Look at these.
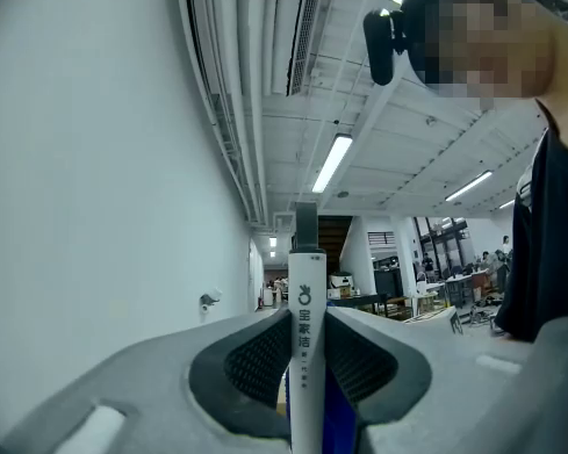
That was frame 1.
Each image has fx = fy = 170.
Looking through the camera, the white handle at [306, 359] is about 0.1m away.
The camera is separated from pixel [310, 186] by 3.2m.
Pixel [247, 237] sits 4.1m from the camera.
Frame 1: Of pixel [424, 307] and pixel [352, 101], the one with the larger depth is pixel [424, 307].
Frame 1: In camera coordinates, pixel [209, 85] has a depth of 1.2m.
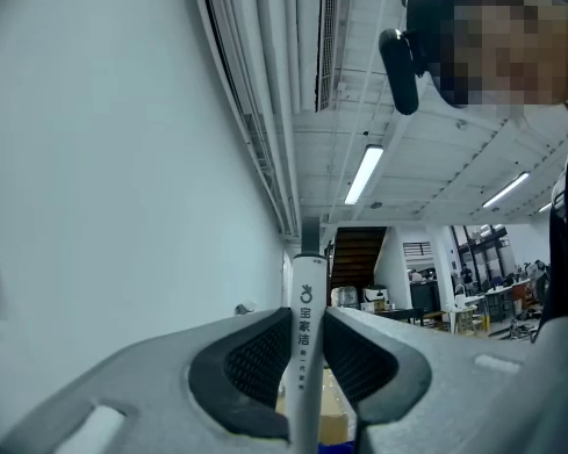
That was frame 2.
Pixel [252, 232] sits 2.2m from the camera.
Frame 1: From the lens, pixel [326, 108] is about 1.6m away.
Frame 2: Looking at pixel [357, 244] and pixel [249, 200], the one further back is pixel [357, 244].
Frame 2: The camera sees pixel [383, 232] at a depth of 3.7m.
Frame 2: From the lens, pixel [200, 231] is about 1.1m away.
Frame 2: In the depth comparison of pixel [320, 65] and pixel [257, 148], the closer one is pixel [320, 65].
